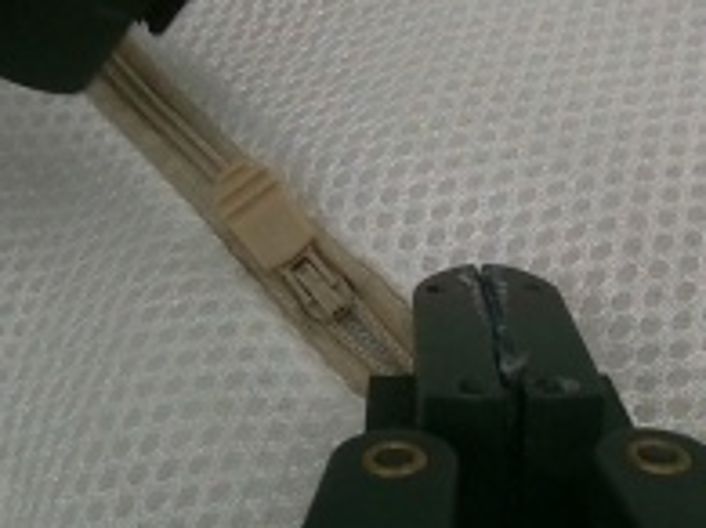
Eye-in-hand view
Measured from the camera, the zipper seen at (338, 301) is 4 in away.
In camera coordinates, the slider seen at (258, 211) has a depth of 4 in.
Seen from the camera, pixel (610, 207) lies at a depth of 4 in.
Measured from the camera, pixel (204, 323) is 4 in away.
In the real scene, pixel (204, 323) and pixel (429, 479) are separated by 2 in, point to point.
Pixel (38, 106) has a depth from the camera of 5 in.
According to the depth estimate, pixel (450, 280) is 4 in from the camera.
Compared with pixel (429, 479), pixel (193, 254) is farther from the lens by 2 in.
